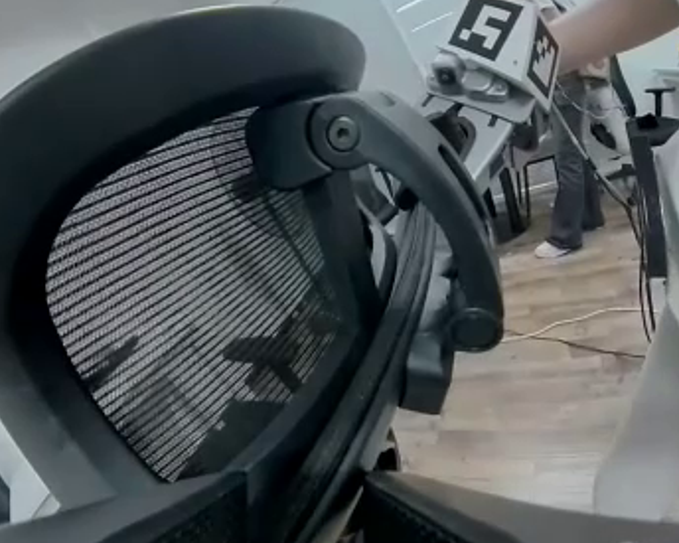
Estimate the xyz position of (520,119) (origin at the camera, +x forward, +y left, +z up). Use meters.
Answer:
(0.229, -0.153, 0.133)

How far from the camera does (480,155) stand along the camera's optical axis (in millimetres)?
234

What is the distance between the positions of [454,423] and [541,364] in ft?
1.40

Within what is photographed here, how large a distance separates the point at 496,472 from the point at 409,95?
271.3 centimetres

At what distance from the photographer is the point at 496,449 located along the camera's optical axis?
0.82m

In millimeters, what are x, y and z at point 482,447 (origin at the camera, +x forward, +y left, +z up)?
(852, -503, -575)

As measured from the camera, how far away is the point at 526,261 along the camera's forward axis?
1641mm

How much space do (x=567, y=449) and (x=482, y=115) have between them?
3.325ft

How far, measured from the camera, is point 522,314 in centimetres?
129.9

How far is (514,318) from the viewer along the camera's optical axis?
1.30 metres

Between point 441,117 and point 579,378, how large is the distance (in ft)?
3.73

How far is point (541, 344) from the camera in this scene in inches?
43.61

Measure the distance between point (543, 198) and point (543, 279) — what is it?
3.750 feet

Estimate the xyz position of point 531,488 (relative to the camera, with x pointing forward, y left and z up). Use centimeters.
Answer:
(66.2, -59.7, -61.4)

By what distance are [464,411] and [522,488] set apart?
0.36 metres

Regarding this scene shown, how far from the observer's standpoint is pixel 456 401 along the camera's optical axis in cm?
106.2

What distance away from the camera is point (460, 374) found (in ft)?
3.85

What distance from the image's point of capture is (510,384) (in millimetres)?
1019
